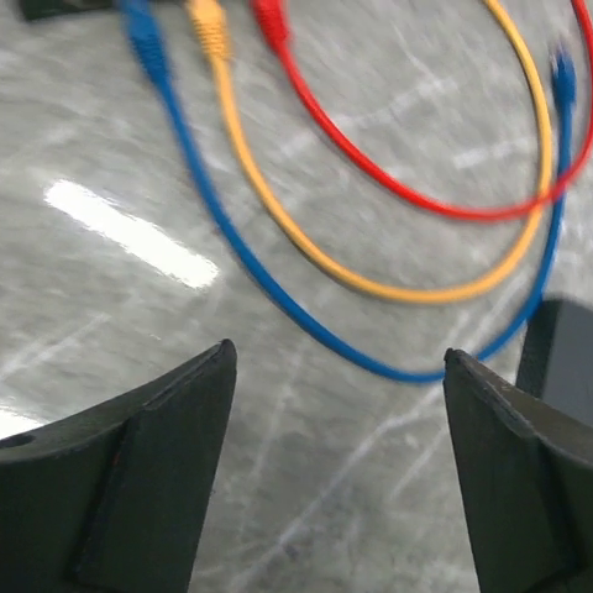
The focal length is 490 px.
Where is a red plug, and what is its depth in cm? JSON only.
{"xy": [278, 27], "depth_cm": 22.3}
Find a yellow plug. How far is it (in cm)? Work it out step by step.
Pixel: (213, 19)
Edges: (195, 33), (227, 22)
Span in pixels = sqrt((227 - 195)^2 + (33 - 22)^2) = 34 px
Actual span: about 1.5 cm
Depth = focal length * actual span / span in pixels = 490 * 1.5 / 34 = 21.6 cm
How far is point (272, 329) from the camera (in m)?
0.229
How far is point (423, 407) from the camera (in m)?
0.258
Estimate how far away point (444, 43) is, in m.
0.278
